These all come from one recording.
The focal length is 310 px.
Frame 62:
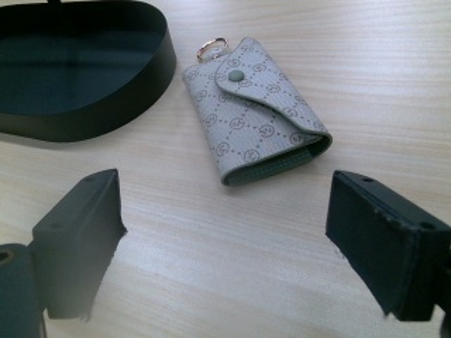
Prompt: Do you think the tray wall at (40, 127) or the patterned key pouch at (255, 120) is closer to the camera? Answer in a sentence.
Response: The patterned key pouch is closer.

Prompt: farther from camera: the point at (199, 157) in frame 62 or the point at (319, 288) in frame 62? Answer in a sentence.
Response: The point at (199, 157) in frame 62 is further.

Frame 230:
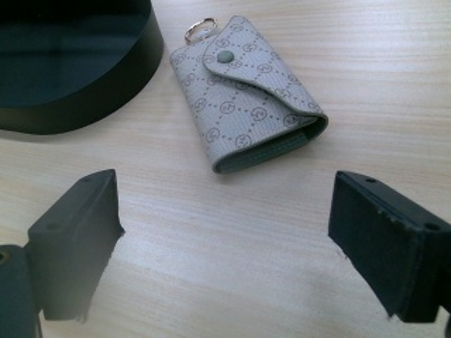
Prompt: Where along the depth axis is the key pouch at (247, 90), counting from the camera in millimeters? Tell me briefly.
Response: Somewhere near 175 mm.

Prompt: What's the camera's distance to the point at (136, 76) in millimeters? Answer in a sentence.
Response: The camera is 215 mm from the point at (136, 76).

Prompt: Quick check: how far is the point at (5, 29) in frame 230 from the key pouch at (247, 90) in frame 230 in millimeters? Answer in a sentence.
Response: I get 311 mm.

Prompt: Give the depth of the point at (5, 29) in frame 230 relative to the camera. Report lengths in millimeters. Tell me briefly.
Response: 314 mm, roughly.

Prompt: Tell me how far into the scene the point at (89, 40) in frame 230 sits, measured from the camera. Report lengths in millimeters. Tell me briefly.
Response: 269 mm, roughly.

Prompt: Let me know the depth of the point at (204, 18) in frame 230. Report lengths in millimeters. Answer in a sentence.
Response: The camera is 261 mm from the point at (204, 18) in frame 230.

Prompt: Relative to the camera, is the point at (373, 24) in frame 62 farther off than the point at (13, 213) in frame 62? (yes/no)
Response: Yes.

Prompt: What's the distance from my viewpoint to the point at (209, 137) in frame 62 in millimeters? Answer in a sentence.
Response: I'd say 188 mm.

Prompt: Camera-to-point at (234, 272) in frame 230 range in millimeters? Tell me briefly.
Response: 144 mm from the camera.

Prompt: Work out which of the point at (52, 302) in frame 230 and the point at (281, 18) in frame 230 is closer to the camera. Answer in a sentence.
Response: I'd say the point at (52, 302) in frame 230.

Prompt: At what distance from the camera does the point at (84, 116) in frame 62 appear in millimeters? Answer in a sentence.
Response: The depth is 205 mm.

